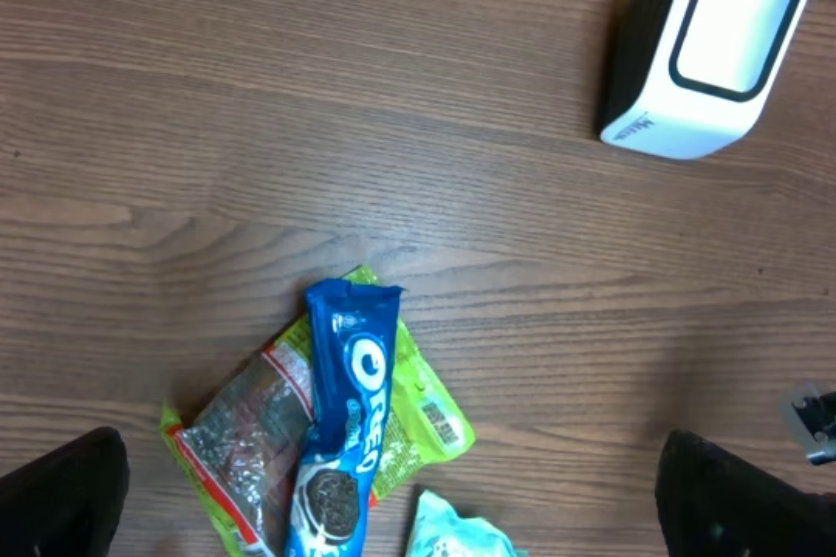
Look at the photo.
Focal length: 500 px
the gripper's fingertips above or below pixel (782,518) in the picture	above
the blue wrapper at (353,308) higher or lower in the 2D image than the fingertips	higher
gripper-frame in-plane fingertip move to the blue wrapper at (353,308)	left by 0.018 meters, down by 0.069 meters
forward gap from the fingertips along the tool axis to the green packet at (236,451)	0.144 meters
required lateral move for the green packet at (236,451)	left
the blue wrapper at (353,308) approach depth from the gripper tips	0.180 meters
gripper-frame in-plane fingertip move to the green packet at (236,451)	left by 0.085 meters, down by 0.143 meters
